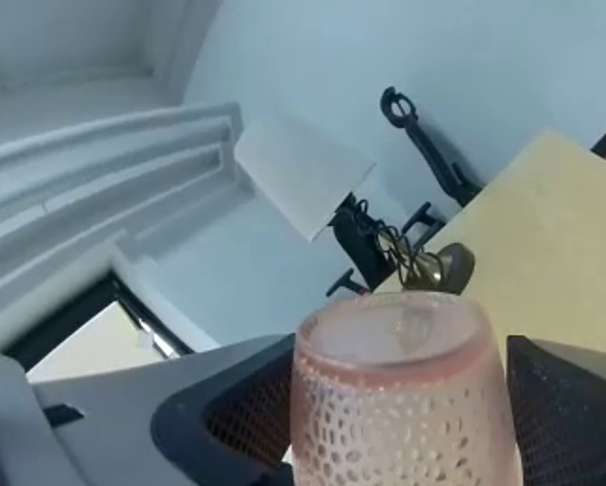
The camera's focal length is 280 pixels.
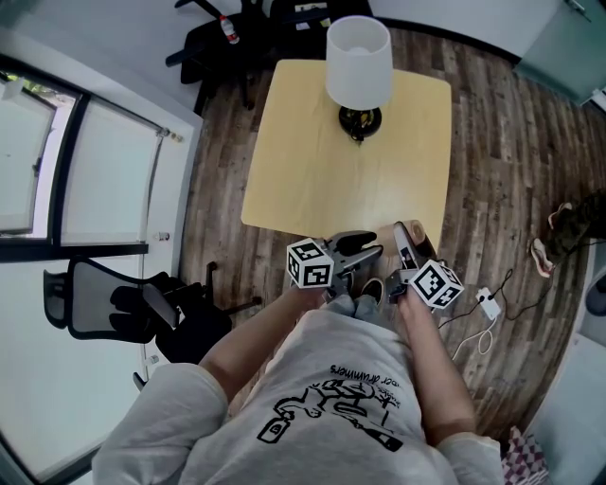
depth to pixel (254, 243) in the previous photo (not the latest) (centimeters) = 192
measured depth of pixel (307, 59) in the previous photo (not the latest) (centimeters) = 148
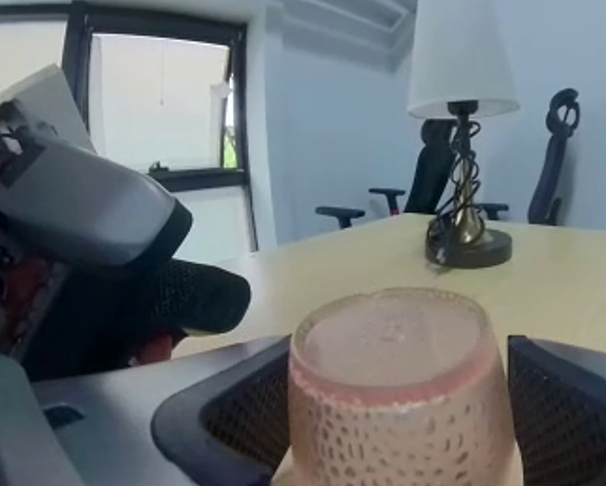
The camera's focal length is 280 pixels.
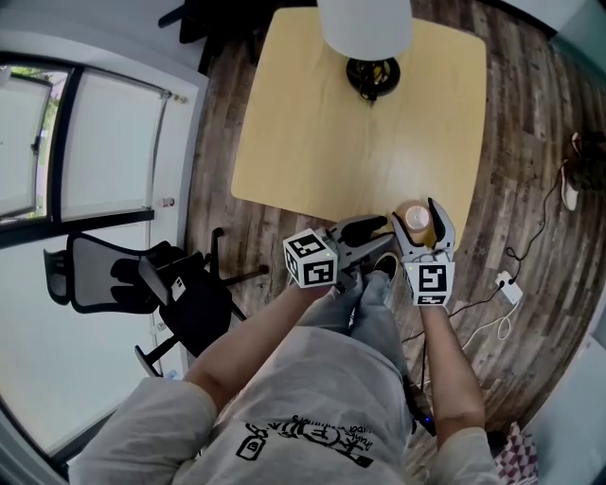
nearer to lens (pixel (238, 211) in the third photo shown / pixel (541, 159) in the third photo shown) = pixel (541, 159) in the third photo shown
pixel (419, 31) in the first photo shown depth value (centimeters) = 111
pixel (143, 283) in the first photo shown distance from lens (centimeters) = 146
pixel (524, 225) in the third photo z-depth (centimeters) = 44
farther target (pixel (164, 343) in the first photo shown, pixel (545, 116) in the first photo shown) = pixel (164, 343) in the first photo shown
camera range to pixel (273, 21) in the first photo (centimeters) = 148
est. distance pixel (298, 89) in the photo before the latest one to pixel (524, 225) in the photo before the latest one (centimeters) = 140
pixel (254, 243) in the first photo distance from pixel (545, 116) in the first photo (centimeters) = 187
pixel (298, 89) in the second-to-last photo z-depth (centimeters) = 147
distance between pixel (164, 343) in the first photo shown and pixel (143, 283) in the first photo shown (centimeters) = 36
